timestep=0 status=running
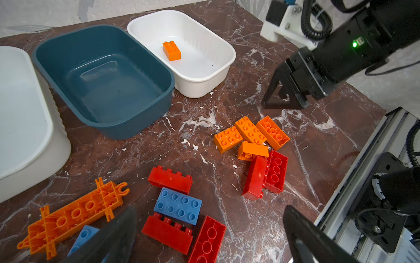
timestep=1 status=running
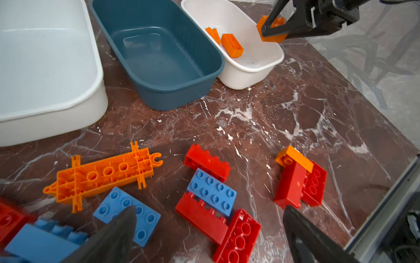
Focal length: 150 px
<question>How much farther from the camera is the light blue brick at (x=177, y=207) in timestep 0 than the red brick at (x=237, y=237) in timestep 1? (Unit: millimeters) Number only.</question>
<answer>37</answer>
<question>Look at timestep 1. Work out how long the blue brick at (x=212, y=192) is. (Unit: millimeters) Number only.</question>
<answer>64</answer>
